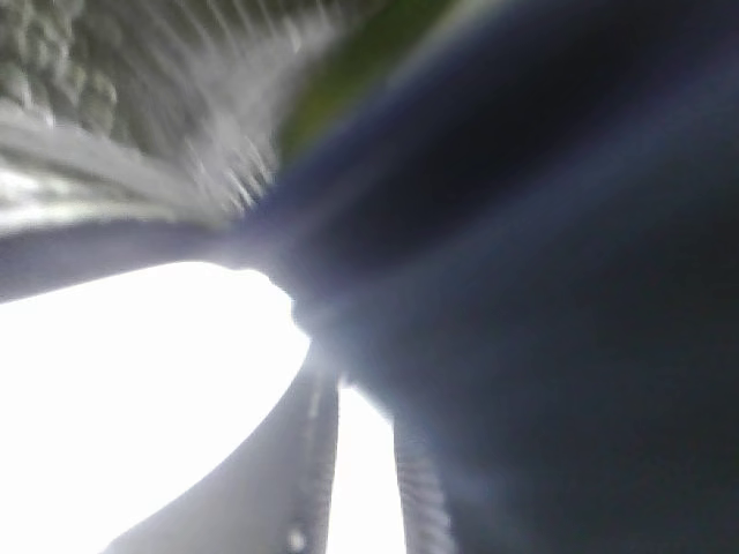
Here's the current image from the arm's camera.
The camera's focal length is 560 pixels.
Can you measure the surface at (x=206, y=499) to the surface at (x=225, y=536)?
~0.8 centimetres.

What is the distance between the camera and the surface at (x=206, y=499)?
~6.6 centimetres.

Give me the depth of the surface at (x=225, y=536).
~5.9 centimetres.

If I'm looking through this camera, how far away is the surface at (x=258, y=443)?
~8.0 centimetres.

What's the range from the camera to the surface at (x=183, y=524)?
~6.1 centimetres.

